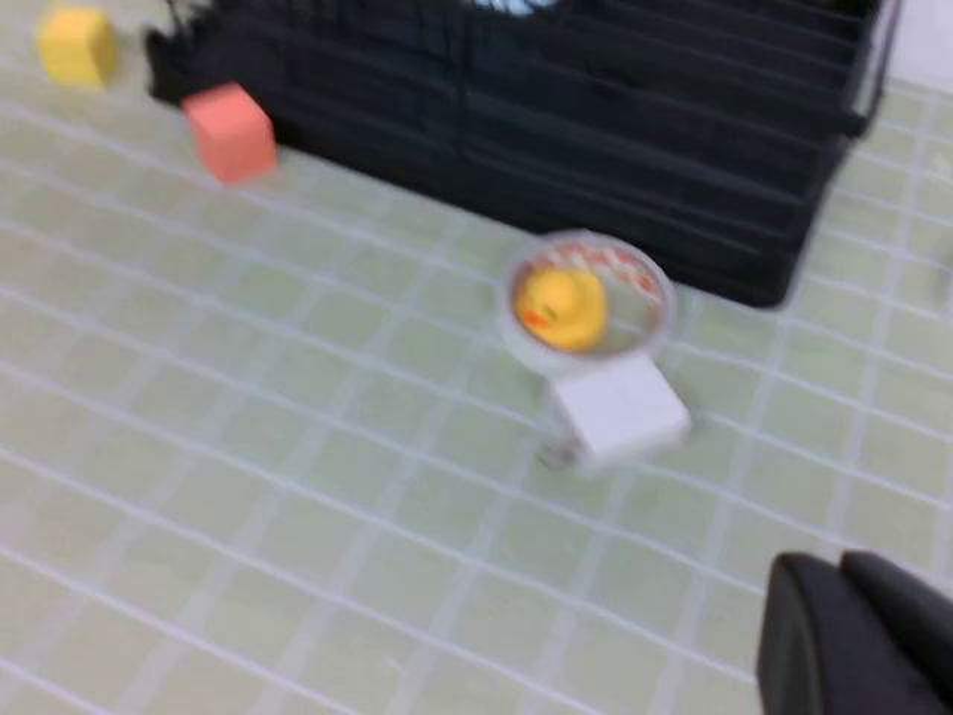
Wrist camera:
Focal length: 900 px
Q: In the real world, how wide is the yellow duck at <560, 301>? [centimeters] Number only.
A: 4.8
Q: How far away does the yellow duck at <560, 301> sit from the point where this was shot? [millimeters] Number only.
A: 445
